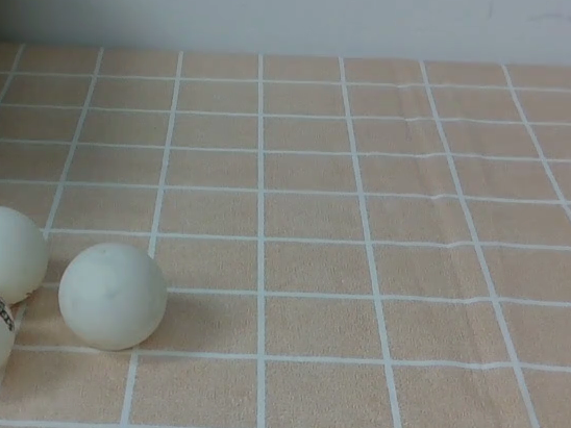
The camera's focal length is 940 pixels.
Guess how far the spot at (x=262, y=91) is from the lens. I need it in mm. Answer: 545 mm
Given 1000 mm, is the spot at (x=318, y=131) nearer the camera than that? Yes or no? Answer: Yes
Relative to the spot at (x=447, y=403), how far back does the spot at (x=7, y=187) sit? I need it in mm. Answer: 101 mm
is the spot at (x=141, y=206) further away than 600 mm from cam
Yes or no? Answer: No
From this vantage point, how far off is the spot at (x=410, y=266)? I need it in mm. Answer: 411 mm
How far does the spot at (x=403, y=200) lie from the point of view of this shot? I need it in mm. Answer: 455 mm
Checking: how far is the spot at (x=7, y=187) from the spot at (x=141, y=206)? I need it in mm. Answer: 66 mm
